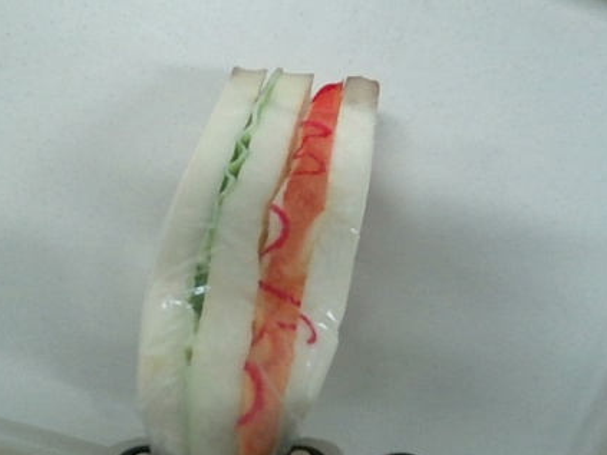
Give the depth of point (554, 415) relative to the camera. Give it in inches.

10.1 in

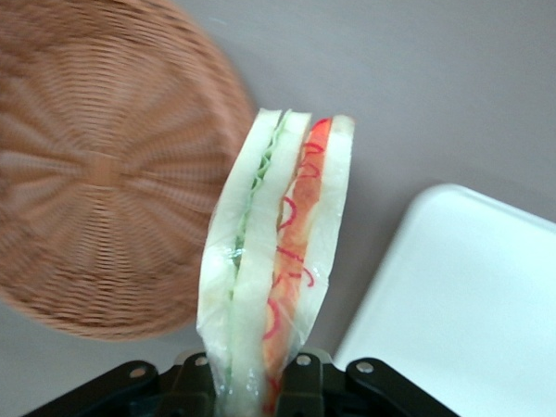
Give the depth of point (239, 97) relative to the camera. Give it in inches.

9.9 in

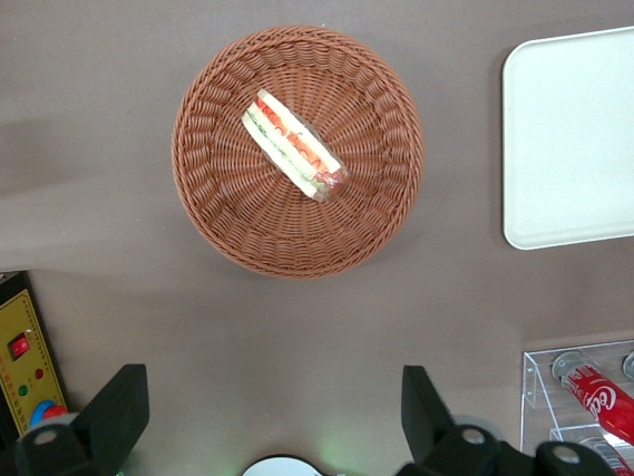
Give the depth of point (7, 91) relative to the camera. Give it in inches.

20.5 in

